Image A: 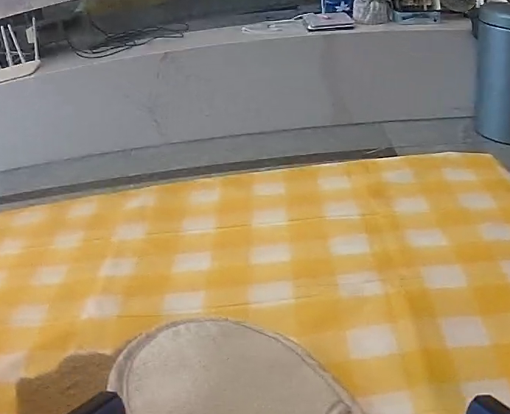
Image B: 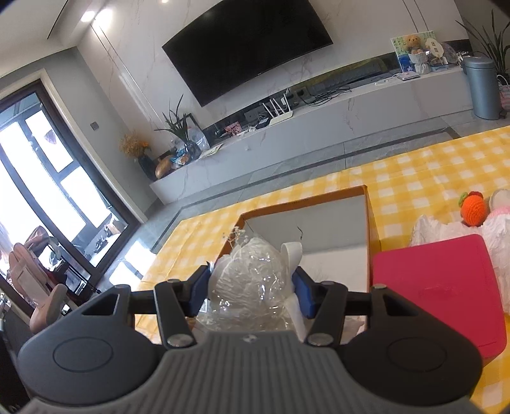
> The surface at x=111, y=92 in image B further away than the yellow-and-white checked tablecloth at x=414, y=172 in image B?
yep
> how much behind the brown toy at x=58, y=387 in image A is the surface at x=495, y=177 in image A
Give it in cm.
The surface at x=495, y=177 in image A is 20.5 cm farther back.
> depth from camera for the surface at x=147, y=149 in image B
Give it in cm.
Around 234.2 cm.
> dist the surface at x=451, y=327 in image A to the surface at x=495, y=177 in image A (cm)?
roughly 21.6 cm
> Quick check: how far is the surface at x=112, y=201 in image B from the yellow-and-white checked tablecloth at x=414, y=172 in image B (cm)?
Approximately 266.9 cm.
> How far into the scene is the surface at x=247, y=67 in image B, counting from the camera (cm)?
It's about 149.2 cm away.
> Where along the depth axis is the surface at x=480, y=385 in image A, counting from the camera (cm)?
Estimated at 27.3 cm.
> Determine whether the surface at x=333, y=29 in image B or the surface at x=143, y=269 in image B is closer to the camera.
The surface at x=333, y=29 in image B is closest.
